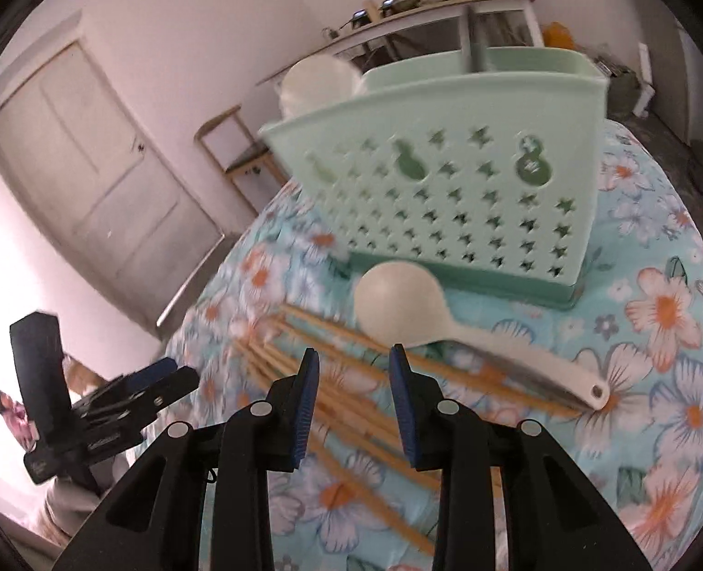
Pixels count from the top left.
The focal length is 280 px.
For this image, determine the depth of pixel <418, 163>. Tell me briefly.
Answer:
About 12.4 centimeters from the camera.
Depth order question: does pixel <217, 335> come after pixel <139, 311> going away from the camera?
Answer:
no
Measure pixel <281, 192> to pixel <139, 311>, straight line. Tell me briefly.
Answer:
157.8 centimeters
